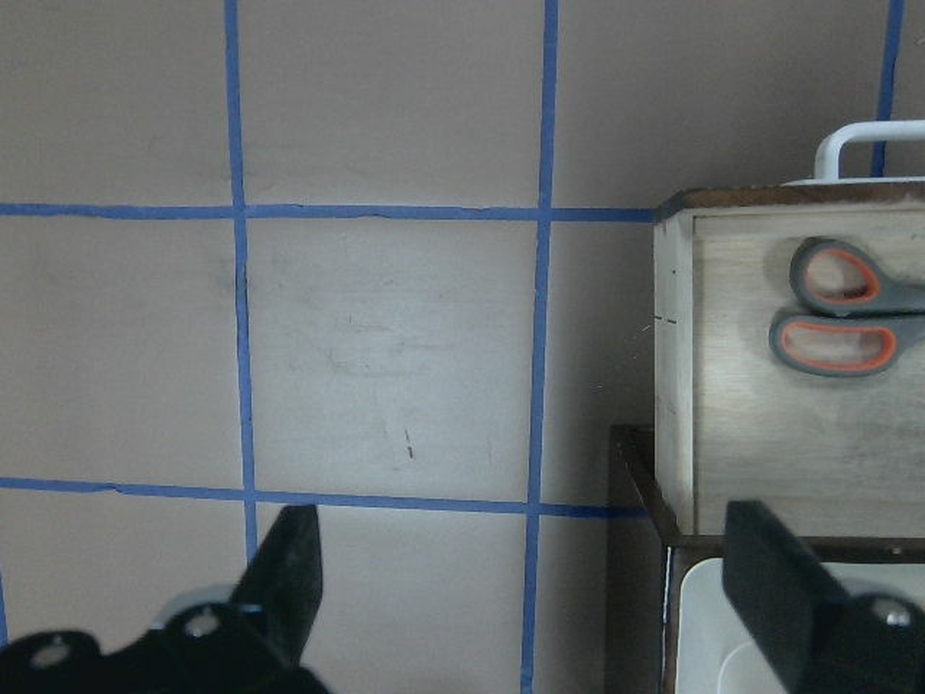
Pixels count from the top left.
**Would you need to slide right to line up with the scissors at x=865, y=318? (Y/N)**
Y

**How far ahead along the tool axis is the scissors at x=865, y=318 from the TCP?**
239 millimetres forward.

